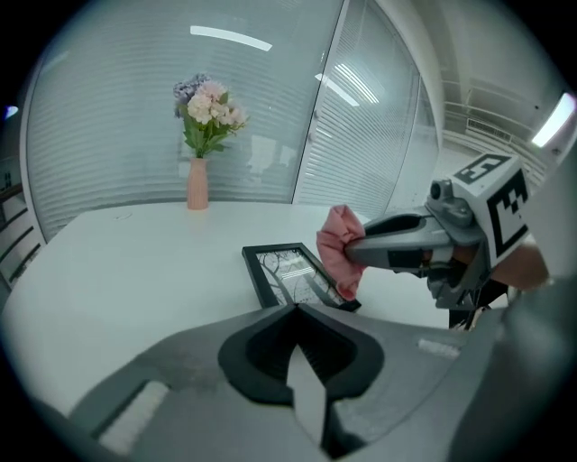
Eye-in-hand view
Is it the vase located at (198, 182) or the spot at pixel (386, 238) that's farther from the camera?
The vase located at (198, 182)
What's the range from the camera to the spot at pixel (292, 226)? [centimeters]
36.0 cm
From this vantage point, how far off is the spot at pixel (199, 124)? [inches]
7.4 in
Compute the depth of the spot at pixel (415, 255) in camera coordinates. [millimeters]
91 mm
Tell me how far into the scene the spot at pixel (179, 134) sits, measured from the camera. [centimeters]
26.4 cm
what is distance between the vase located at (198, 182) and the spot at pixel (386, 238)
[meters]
0.385 m
